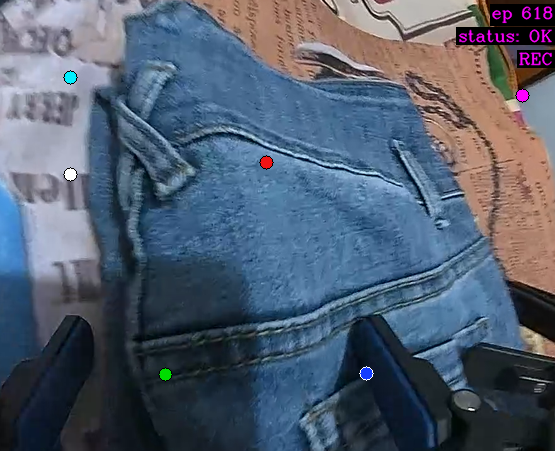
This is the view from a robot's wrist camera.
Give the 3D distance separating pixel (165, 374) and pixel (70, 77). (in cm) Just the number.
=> 12.7
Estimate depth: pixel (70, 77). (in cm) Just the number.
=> 13.9
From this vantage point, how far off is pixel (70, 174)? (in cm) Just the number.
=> 12.9
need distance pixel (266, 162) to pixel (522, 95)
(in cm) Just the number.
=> 151.4
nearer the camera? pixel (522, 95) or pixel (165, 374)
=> pixel (165, 374)
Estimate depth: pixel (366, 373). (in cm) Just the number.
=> 10.4
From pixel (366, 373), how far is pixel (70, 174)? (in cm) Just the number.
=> 12.2
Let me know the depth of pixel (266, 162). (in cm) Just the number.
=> 11.8
